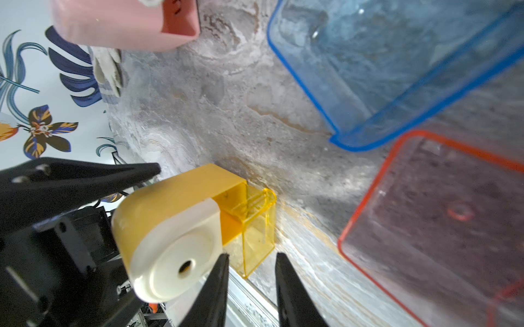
How far must the fingertips go to be at the blue tray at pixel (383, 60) (cm)? Use a full sentence. -> Measured at the fingertips, my distance to the blue tray is 10.2 cm.
